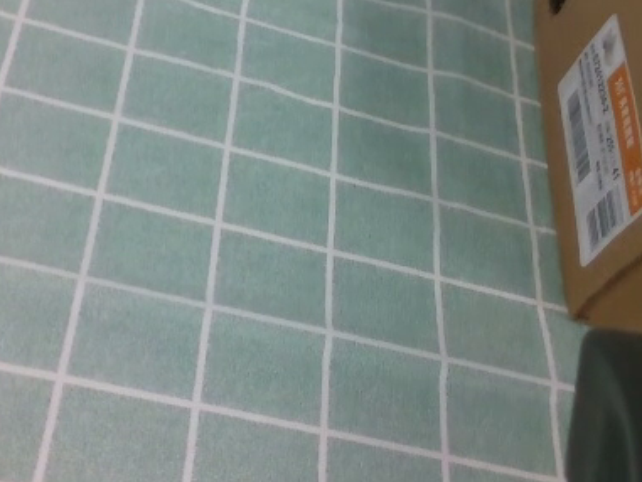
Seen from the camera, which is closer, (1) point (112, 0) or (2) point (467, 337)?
(2) point (467, 337)

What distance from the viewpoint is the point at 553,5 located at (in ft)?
1.667

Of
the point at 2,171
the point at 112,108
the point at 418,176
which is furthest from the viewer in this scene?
the point at 418,176

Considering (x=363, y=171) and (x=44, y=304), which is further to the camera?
(x=363, y=171)

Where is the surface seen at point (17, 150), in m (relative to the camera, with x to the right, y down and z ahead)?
(-0.116, -0.034, 0.384)

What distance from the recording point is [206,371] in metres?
0.360

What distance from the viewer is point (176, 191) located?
0.398 m

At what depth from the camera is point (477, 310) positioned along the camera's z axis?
415mm

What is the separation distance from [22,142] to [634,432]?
33.4 cm

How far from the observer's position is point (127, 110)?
412 millimetres

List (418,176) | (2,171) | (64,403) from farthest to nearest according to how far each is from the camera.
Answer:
1. (418,176)
2. (2,171)
3. (64,403)

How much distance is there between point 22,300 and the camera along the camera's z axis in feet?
1.153

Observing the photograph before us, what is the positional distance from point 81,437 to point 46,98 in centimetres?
14.3

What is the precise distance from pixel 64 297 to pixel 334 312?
102 millimetres

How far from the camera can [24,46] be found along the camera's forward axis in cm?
41.2

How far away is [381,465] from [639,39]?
0.663 ft

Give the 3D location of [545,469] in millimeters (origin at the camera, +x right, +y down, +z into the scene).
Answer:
(82, 84, 385)

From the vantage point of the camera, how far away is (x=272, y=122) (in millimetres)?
434

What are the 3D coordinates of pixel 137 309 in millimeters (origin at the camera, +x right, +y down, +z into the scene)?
(-66, 25, 365)

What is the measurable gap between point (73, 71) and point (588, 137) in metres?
0.220

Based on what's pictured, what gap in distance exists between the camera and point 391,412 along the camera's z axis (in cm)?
37.6

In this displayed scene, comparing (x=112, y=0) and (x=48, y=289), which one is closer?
(x=48, y=289)

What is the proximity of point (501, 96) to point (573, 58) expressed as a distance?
0.125 feet
